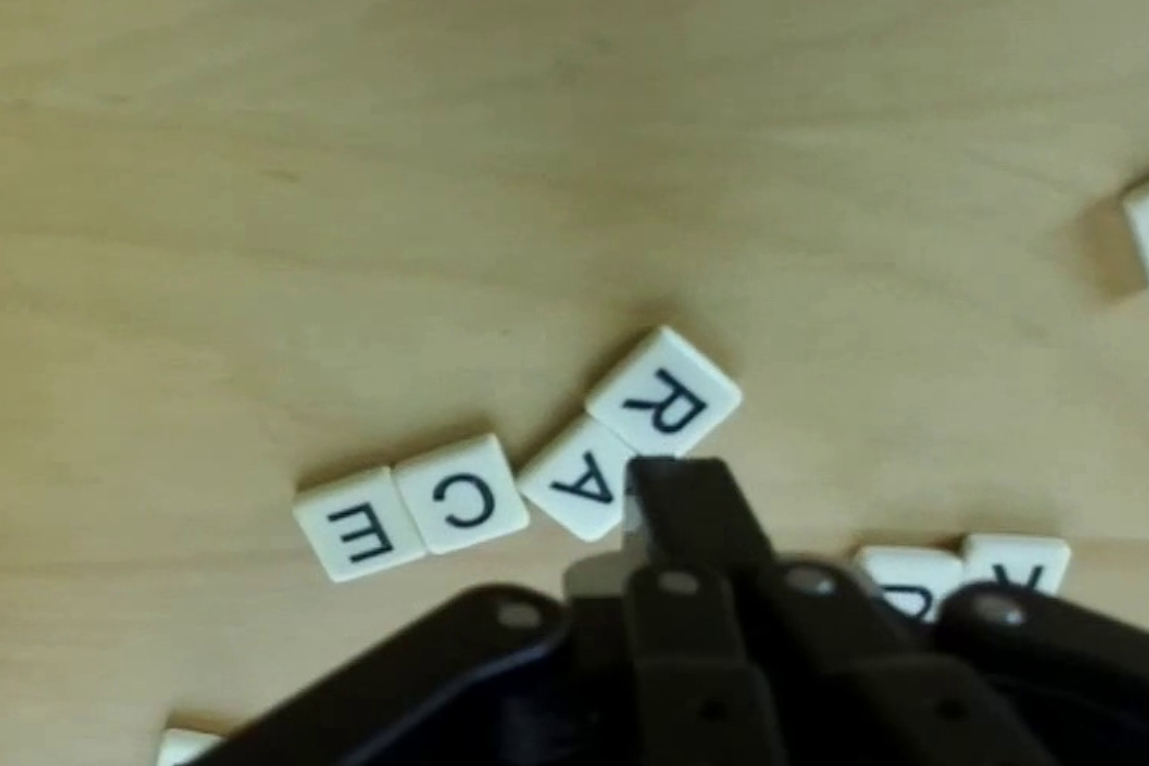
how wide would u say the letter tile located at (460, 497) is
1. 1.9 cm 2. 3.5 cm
1
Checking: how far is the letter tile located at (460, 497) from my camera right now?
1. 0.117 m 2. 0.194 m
2
